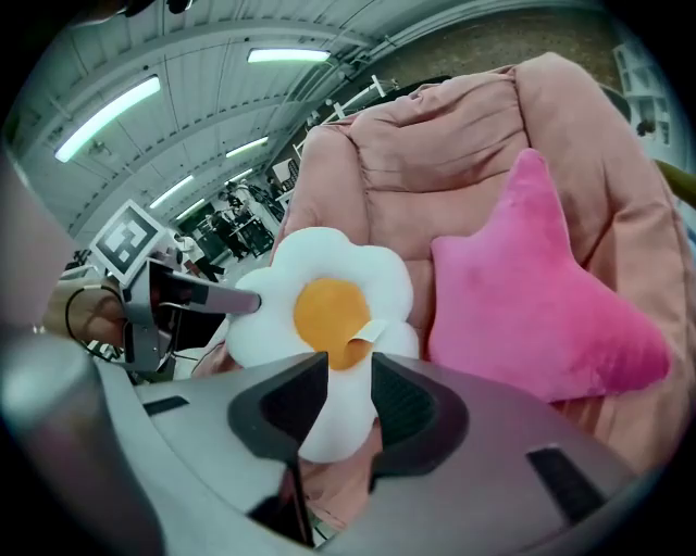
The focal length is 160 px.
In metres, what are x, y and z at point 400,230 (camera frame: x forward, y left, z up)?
(0.329, -0.111, 0.096)

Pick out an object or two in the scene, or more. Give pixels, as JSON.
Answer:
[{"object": "pink star pillow", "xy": [532, 293]}, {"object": "flower pillow", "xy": [332, 305]}]

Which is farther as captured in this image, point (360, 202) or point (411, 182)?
point (360, 202)

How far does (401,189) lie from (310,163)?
0.724 ft

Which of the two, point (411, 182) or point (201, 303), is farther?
point (411, 182)

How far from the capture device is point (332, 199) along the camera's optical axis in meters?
0.33

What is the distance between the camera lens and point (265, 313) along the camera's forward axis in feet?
0.56

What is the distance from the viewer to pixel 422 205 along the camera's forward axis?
0.30m

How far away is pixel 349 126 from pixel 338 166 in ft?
0.46

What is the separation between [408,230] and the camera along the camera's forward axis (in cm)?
32.3

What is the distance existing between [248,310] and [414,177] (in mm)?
365

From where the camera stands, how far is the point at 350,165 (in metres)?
0.34

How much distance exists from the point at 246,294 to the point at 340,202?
26.9 centimetres

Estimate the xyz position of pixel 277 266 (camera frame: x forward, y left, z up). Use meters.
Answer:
(0.202, 0.091, 0.013)

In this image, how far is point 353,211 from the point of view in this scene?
0.34 metres

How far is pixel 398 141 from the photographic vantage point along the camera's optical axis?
26.3 cm

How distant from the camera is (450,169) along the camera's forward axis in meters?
0.24

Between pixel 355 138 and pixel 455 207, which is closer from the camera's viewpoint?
pixel 455 207
